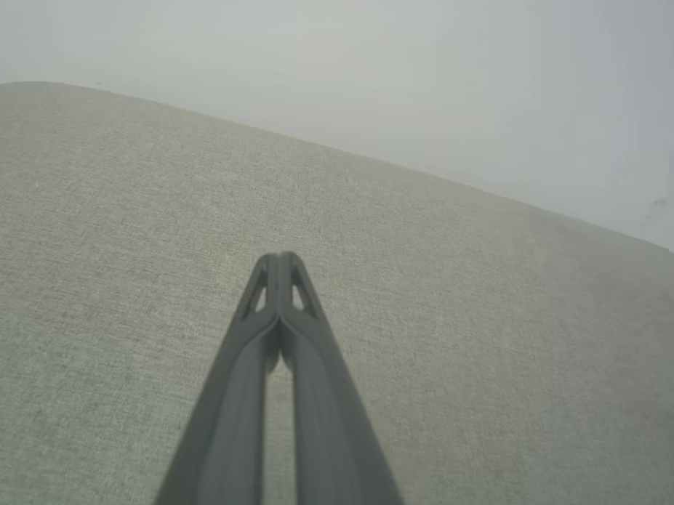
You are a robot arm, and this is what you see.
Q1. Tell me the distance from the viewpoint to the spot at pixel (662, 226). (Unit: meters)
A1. 0.810 meters

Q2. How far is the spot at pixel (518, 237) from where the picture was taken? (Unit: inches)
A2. 16.3 inches

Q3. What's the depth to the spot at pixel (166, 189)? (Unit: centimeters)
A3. 28.3 centimeters

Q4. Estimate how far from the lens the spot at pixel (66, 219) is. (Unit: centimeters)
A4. 22.5 centimeters

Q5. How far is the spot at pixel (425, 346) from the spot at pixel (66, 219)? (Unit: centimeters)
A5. 26.3 centimeters

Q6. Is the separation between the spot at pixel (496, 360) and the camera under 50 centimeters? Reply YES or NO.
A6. YES

